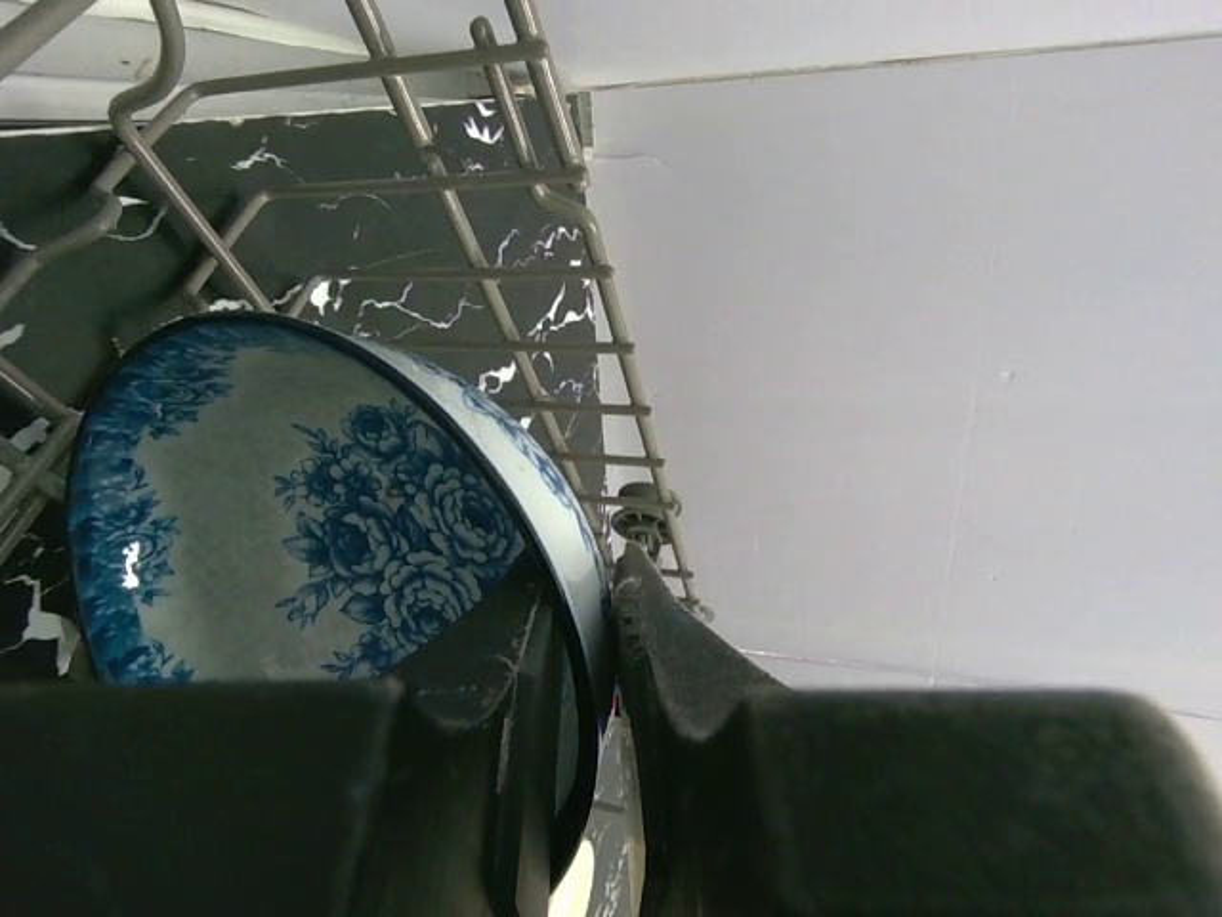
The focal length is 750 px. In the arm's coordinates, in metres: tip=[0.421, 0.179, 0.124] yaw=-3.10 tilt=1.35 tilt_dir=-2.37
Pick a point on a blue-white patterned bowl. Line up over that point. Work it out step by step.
Blue-white patterned bowl: at (298, 497)
Where the gripper would land: (151, 516)
Error right in the image ≈ -0.011 m, ignoring height (the point only appears right of the landing spot because of the viewpoint)
Error up in the image ≈ 0.010 m
Image right, in the arm's axes = (cos(yaw), sin(yaw)) = (cos(-3.10), sin(-3.10)) = (-0.999, -0.042)
Image up, in the arm's axes = (-sin(yaw), cos(yaw)) = (0.042, -0.999)
Move = error right · image right + error up · image up = -0.011 · (-0.999, -0.042) + 0.010 · (0.042, -0.999) = (0.011, -0.010) m
New position = tip + move = (0.421, 0.179) + (0.011, -0.010) = (0.432, 0.169) m
Distance to move = √(0.011² + (-0.010)²) = 0.015 m
Already lined up (within 0.02 m)? 0.015 < 0.02, so yes
